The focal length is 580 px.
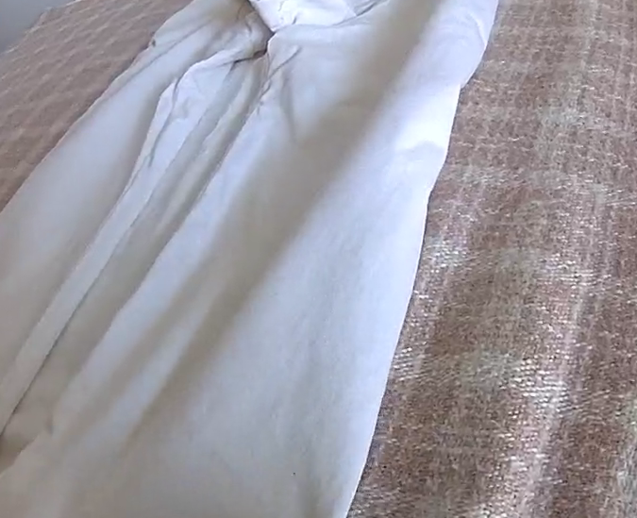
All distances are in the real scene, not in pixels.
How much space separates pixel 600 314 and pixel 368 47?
17.0cm

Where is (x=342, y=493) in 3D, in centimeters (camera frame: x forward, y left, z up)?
(12.9, -0.6, -5.5)

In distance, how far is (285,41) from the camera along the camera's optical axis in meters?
0.276

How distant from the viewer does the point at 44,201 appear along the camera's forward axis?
0.266 m

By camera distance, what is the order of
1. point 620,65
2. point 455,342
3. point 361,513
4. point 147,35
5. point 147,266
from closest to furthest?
point 361,513 < point 455,342 < point 147,266 < point 620,65 < point 147,35

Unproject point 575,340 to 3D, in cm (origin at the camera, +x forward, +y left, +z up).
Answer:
(15.2, -7.2, -1.9)

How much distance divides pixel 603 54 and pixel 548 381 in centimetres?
17.9

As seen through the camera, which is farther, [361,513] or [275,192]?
[275,192]

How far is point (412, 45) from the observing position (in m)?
0.230

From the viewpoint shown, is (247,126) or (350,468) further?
(247,126)

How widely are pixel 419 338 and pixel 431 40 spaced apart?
134 mm

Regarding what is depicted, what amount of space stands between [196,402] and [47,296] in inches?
4.30

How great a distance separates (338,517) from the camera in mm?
126

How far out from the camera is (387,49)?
26.1 cm

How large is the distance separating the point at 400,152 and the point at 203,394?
0.097 m

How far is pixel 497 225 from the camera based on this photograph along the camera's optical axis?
18.3 cm

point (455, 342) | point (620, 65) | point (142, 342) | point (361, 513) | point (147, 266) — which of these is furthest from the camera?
point (620, 65)

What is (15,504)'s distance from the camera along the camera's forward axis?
0.150 metres

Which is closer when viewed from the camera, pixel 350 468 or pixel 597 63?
pixel 350 468

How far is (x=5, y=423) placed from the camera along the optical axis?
18.2 centimetres

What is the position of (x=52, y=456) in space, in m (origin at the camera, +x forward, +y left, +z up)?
(0.158, 0.083, -0.057)

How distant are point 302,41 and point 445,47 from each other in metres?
0.079

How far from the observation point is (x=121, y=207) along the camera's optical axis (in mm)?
244
